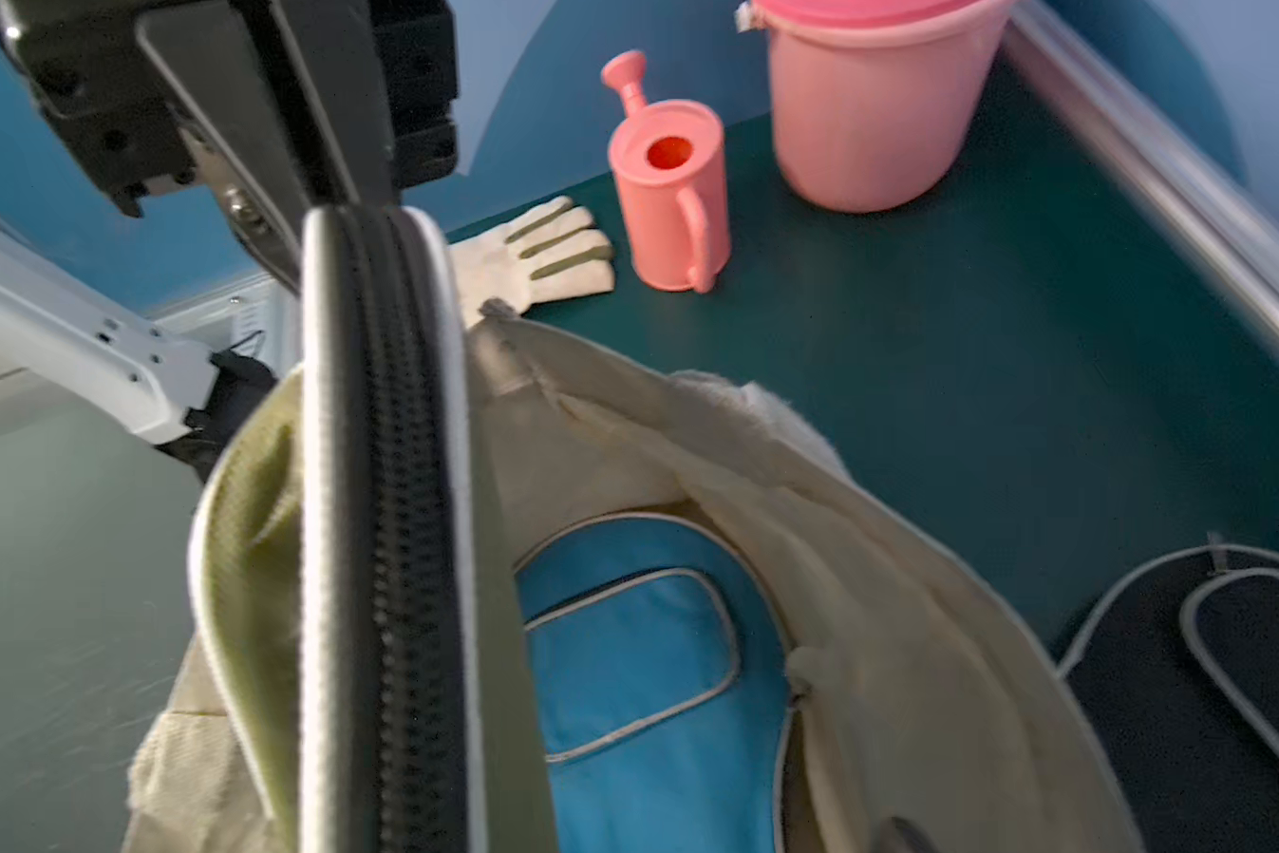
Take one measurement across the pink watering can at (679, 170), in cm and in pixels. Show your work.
Real size ≈ 9.1 cm
Endpoints: (615, 176), (724, 166)
Apparent size = √((724 − 615)² + (176 − 166)²) = 109 px
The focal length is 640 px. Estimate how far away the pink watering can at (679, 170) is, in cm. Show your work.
Depth = focal length × real size / apparent size = 640 × 9.1 / 109 = 53.4 cm
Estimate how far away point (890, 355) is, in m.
0.54
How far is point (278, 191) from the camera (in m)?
0.14
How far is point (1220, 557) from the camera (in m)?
0.41
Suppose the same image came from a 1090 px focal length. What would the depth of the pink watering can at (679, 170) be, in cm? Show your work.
Depth = focal length × real size / apparent size = 1090 × 9.1 / 109 = 91.0 cm
